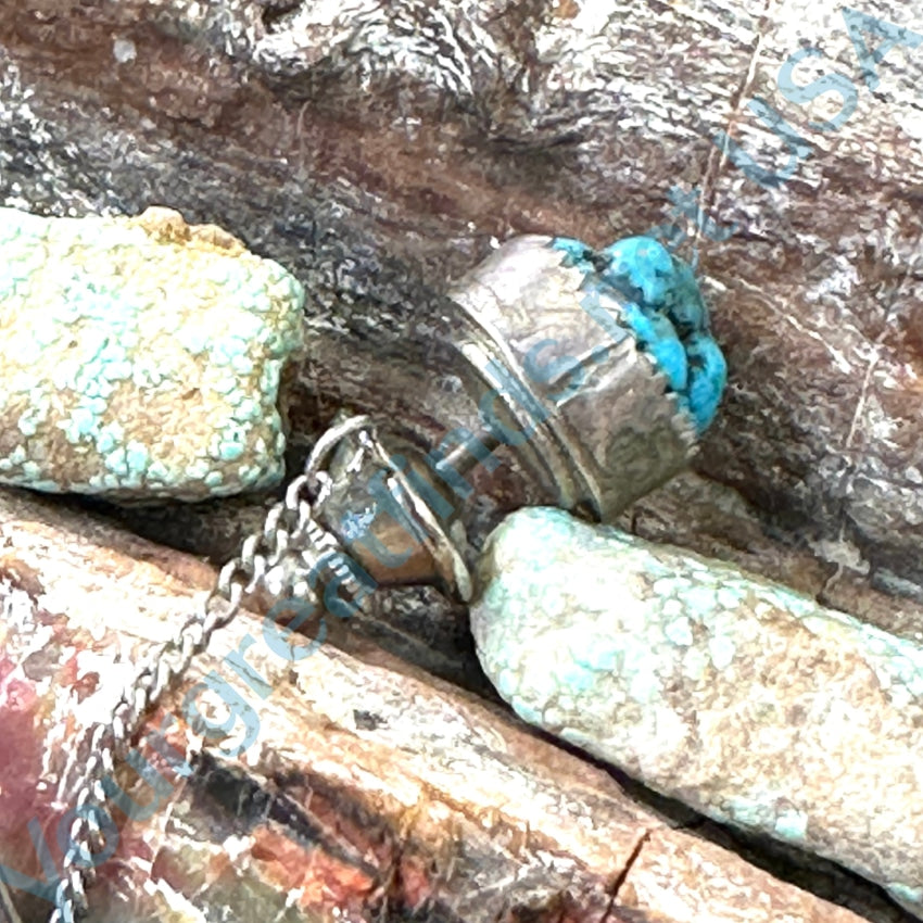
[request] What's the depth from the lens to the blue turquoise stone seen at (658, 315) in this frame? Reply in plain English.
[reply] The blue turquoise stone seen at (658, 315) lies at roughly 0.154 m from the camera.
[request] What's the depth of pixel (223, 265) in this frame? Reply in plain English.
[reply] Pixel (223, 265) lies at roughly 0.164 m from the camera.
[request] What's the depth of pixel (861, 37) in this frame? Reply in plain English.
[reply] Pixel (861, 37) lies at roughly 0.155 m from the camera.
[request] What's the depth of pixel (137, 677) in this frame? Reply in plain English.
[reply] Pixel (137, 677) lies at roughly 0.146 m from the camera.
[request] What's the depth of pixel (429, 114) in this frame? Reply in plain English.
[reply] Pixel (429, 114) lies at roughly 0.168 m from the camera.
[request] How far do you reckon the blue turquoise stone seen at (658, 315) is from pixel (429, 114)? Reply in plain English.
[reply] Straight-line distance, the blue turquoise stone seen at (658, 315) to pixel (429, 114): 0.026 m.
